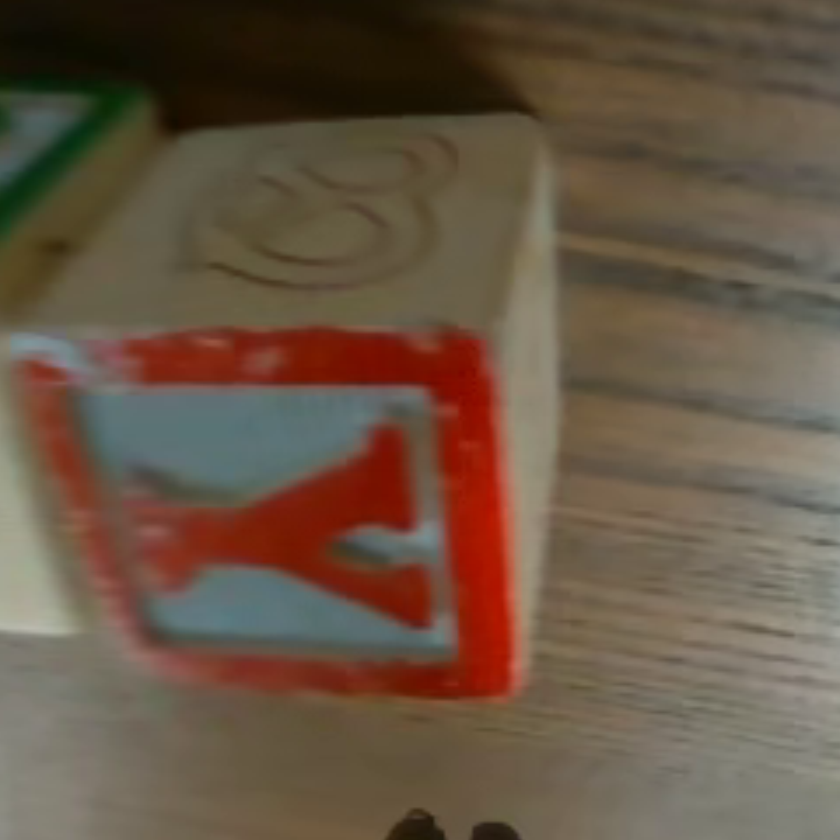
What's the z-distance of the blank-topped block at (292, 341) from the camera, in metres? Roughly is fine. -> approximately 0.06 metres
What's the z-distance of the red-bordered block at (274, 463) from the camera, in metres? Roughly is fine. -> approximately 0.07 metres
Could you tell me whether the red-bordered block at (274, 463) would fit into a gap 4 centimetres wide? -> yes
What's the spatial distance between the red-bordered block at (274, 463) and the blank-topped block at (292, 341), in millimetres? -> approximately 8 millimetres
